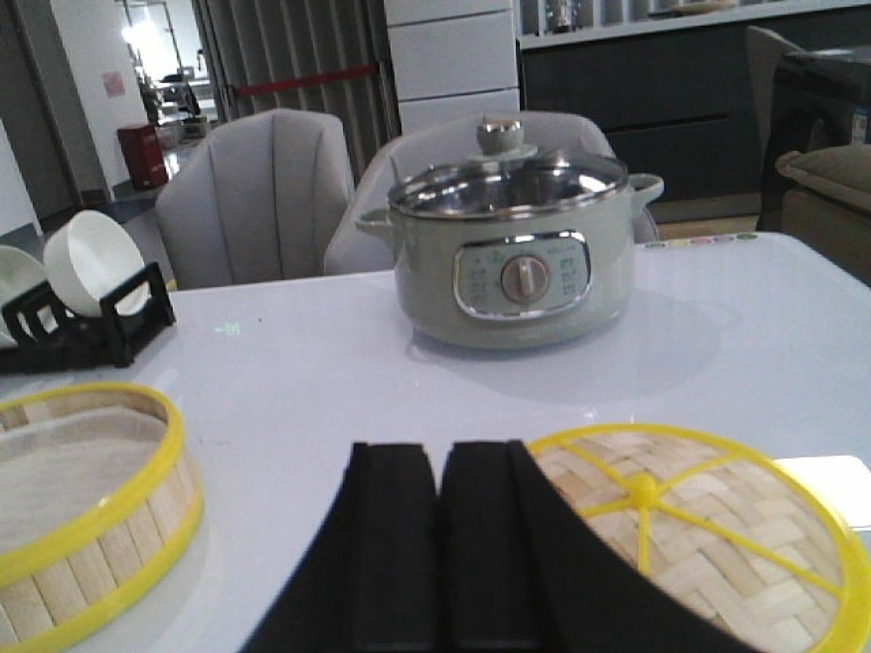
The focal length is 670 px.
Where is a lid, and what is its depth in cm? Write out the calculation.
Pixel: (457, 196)
Opposite edges: (390, 203), (626, 173)
Span in the image = sqrt((626 - 390)^2 + (203 - 173)^2) = 238 px
Physical span: about 22.9 cm
Distance from the camera = focal length * physical span / span in the image = 670 * 22.9 / 238 = 64.5 cm
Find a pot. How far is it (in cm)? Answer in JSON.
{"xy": [515, 252], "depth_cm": 57.1}
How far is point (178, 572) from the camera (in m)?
0.43
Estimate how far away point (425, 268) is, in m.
0.62
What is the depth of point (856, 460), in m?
0.44
